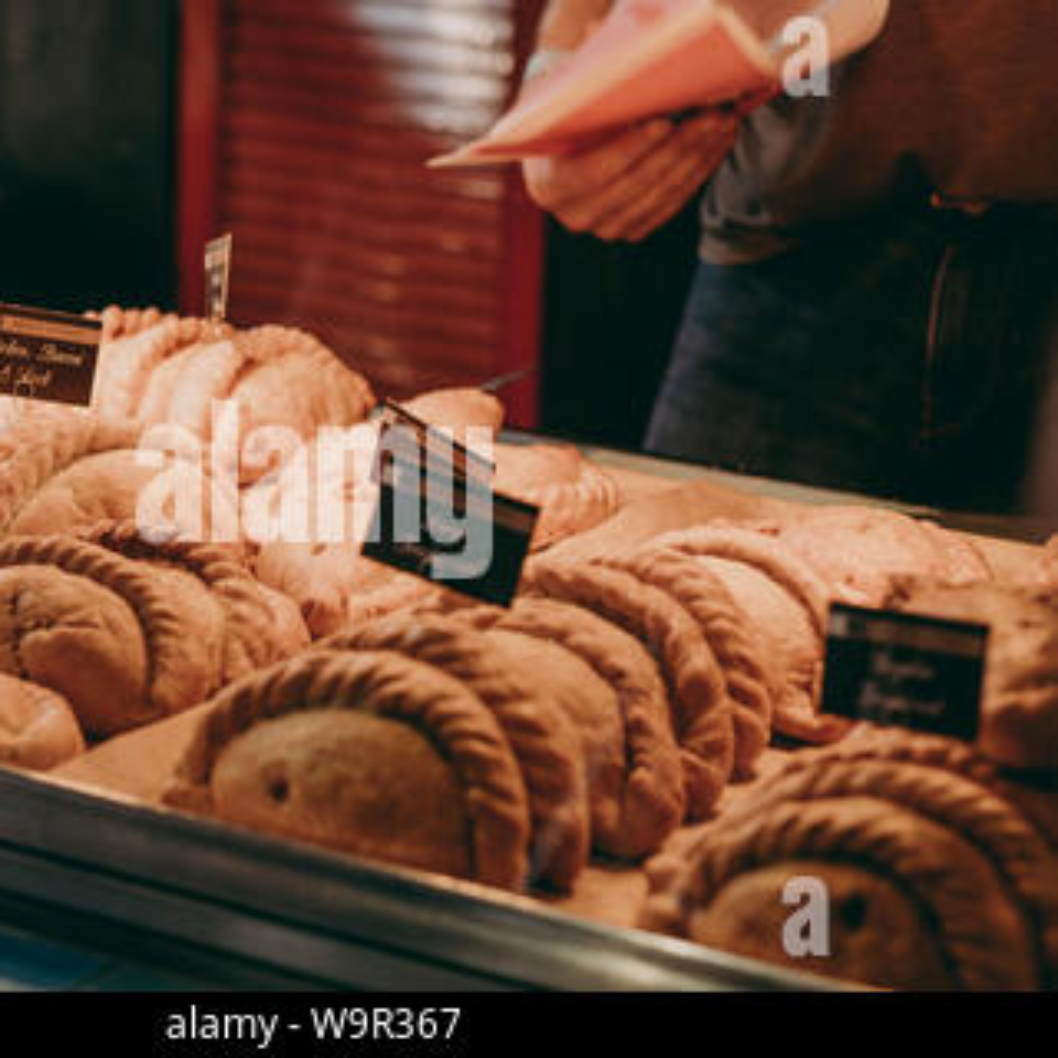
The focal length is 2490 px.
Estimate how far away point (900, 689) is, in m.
1.169
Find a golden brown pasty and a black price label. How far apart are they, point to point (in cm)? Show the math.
Golden brown pasty: pixel (365, 765), depth ≈ 118.6 cm
Black price label: pixel (444, 514), depth ≈ 129.9 cm
Offset in the image plane ≈ 12.8 cm
Depth offset = 129.9 - 118.6 = 11.3 cm
Distance = √(offset in the image plane² + depth offset²) = √(12.8² + 11.3²) = 17.1 cm
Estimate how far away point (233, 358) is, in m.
1.697
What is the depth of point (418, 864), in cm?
118.5
